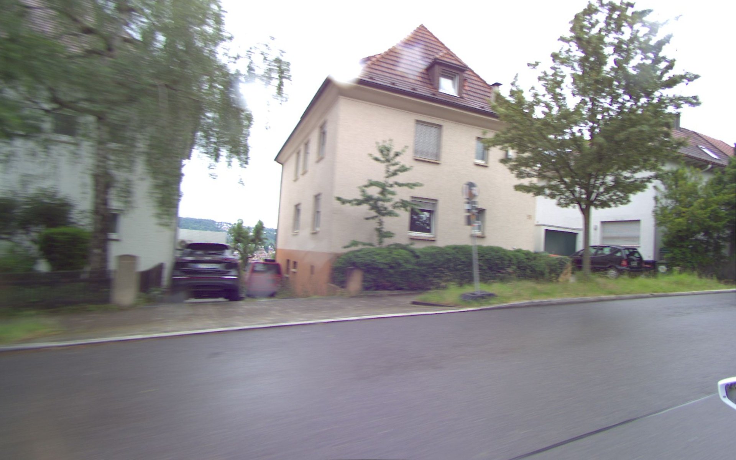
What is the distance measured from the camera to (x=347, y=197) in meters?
13.9

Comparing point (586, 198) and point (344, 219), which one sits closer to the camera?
point (586, 198)

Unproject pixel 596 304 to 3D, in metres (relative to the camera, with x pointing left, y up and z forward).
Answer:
(-5.21, -1.59, 8.69)

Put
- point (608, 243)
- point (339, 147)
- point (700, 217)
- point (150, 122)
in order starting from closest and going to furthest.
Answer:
point (150, 122) < point (339, 147) < point (700, 217) < point (608, 243)

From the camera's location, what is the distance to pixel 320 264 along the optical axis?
14.2 metres

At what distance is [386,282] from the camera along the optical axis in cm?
1206

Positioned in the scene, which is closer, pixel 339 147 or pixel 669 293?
pixel 669 293

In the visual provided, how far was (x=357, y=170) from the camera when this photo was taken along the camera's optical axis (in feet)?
46.3

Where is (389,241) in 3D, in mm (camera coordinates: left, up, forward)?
(-709, -313, 14581)

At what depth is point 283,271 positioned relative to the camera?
21658 mm

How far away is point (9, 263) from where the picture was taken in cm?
922

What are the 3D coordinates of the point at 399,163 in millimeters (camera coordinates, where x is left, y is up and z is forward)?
(-1108, 2610, 14780)

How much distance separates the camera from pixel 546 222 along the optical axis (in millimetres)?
21889

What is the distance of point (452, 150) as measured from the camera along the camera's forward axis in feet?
51.6

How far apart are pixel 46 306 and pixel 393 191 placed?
10.6 m

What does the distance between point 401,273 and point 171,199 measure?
6877 mm

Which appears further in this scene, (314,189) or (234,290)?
(314,189)

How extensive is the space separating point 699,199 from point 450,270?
41.8 ft

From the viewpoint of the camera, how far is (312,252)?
51.0ft

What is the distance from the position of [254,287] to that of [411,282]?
10.6 metres

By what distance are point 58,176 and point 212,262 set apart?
7.18 metres

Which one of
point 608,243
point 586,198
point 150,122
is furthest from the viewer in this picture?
point 608,243

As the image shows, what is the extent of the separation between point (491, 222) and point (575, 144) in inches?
226
